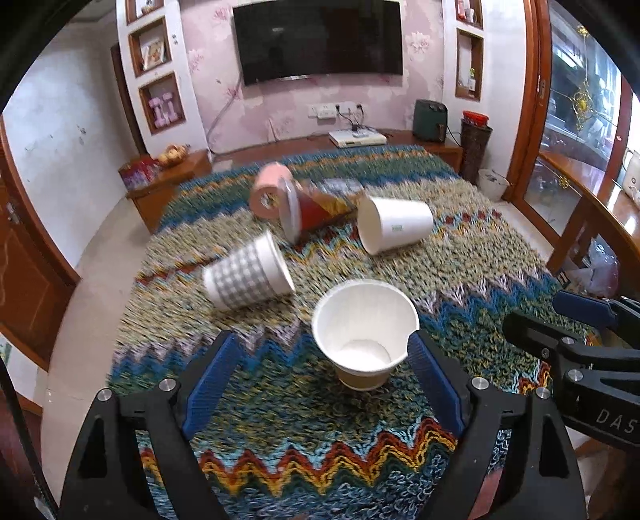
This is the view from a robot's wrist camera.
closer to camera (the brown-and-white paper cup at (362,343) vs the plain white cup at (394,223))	The brown-and-white paper cup
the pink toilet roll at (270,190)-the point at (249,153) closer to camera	The pink toilet roll at (270,190)
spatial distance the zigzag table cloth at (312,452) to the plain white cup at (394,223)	25.0 cm
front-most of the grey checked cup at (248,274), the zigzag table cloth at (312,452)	The zigzag table cloth
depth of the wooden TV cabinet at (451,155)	140.3 cm
